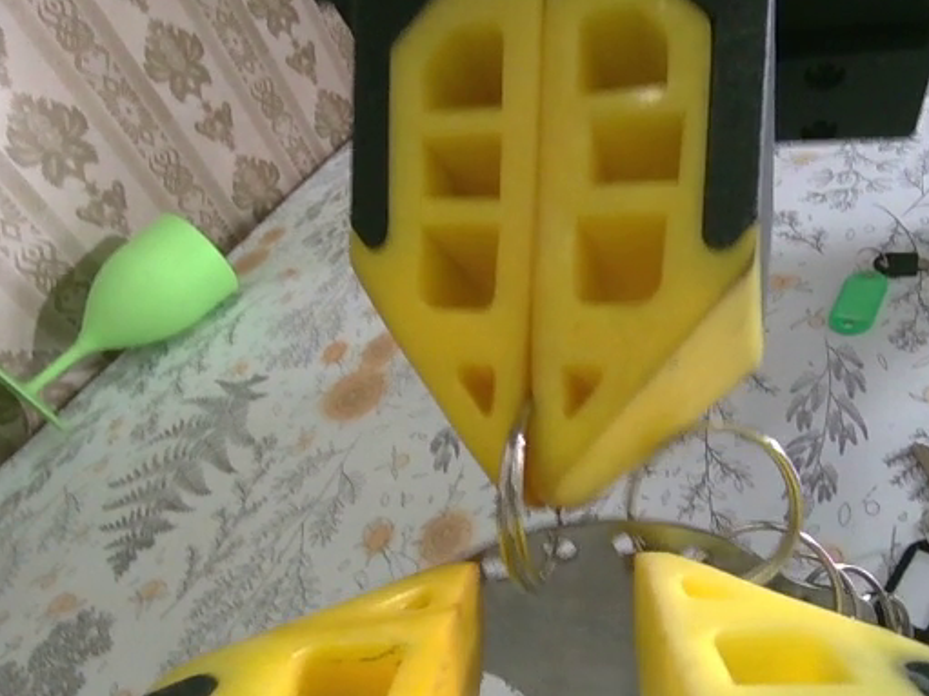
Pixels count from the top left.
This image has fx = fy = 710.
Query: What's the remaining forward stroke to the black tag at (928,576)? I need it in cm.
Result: 13
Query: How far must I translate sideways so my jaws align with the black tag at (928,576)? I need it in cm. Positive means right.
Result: +14
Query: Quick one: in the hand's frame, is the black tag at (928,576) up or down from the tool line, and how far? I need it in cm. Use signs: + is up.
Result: -12
